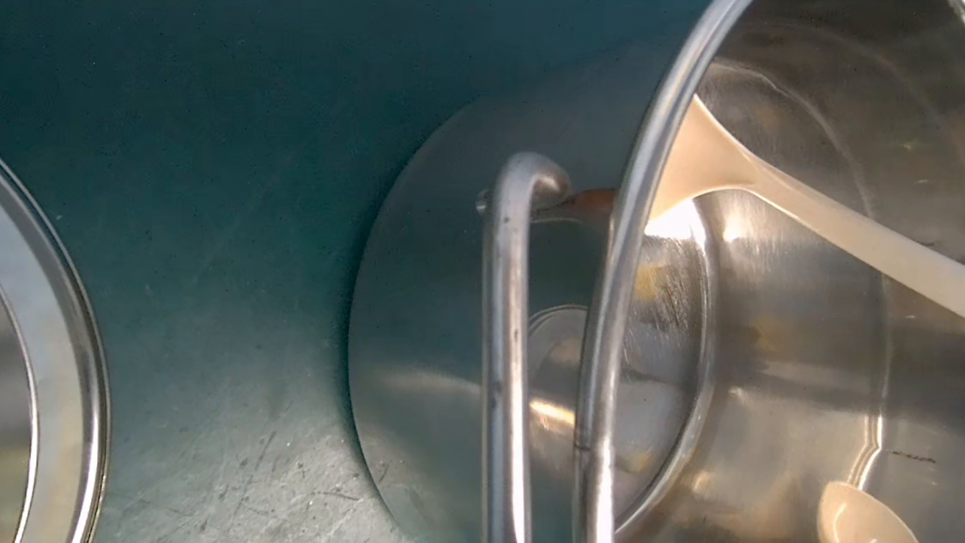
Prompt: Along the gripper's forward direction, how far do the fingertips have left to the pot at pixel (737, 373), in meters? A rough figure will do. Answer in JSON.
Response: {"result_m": 0.21}

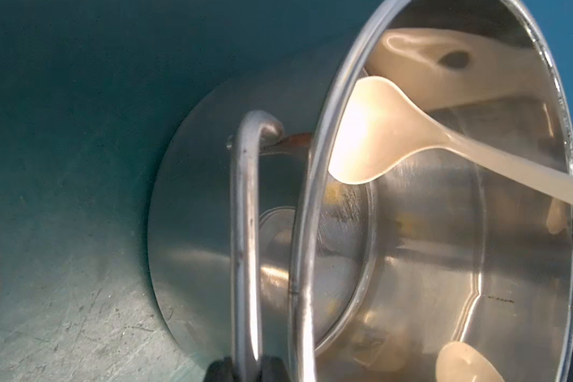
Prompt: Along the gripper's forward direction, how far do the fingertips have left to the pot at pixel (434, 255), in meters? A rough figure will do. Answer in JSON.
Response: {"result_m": 0.18}

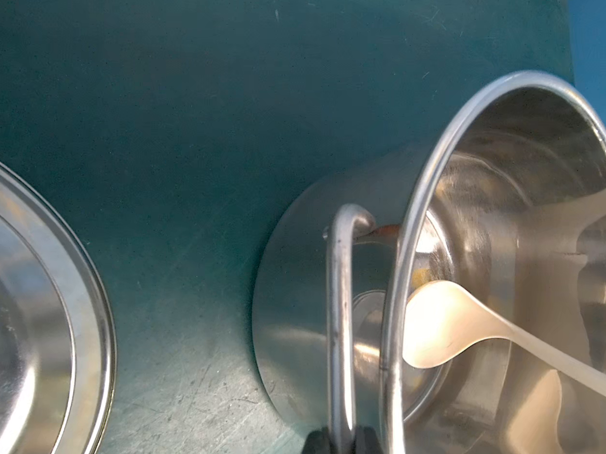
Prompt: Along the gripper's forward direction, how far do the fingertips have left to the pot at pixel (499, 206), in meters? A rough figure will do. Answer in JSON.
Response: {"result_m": 0.22}

